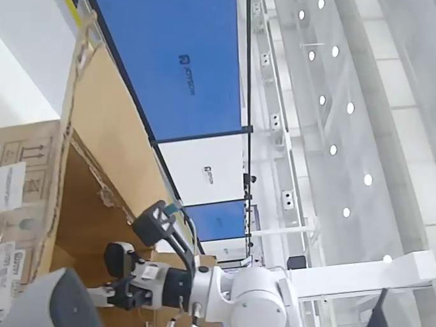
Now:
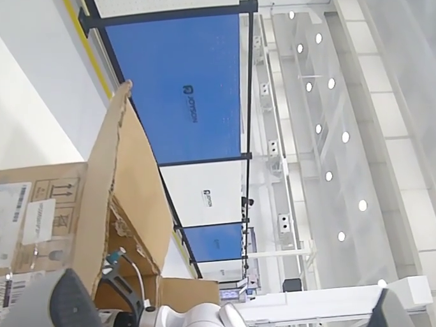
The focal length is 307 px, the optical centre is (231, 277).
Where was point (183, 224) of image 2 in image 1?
[185, 202]
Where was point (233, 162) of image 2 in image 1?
[234, 136]
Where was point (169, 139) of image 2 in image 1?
[167, 113]
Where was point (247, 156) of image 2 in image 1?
[248, 130]
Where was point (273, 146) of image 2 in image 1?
[275, 119]
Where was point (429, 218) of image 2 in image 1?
out of view
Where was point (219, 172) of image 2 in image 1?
[219, 147]
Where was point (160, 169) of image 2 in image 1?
[158, 144]
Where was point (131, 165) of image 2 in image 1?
[115, 128]
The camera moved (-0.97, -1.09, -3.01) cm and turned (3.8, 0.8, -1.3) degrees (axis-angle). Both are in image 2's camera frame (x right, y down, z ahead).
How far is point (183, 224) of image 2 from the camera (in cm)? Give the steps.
Match in image 1: (185, 202)
Lens distortion: small
Without the rotation = (185, 202) rotated by (-3.8, -0.8, 1.3) degrees = (183, 222)
Parallax in y = 222 - 224 = -2 px, too small to triangulate
Estimated depth ≈ 433.4 cm
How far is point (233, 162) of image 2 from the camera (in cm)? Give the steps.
Match in image 1: (234, 136)
Lens distortion: small
Without the rotation = (234, 136) rotated by (-3.8, -0.8, 1.3) degrees = (233, 160)
Parallax in y = 160 - 162 = -2 px, too small to triangulate
Estimated depth ≈ 327.1 cm
